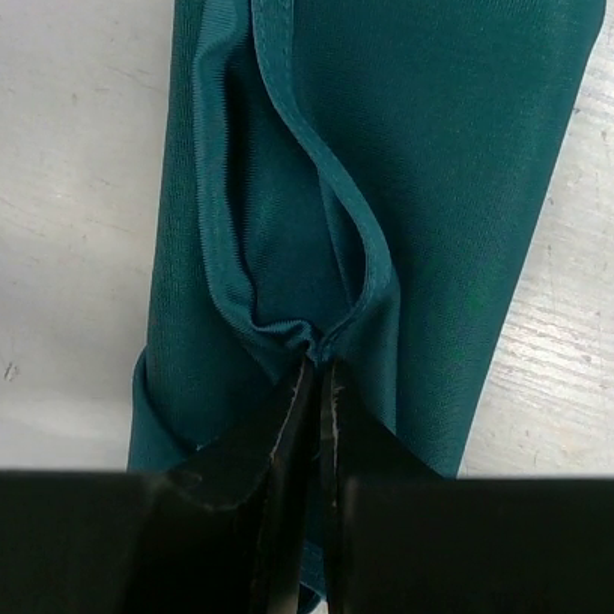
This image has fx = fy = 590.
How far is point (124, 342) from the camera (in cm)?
16.1
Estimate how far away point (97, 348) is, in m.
0.163
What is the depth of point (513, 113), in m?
0.125
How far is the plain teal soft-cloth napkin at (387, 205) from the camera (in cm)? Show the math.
True span ≈ 8.8 cm
Endpoints: (162, 182), (535, 221)
Span in the image = √((535 - 162)² + (221 - 182)²) = 375 px
Depth = focal length · true span / span in the image = 590 · 8.8 / 375 = 13.8 cm
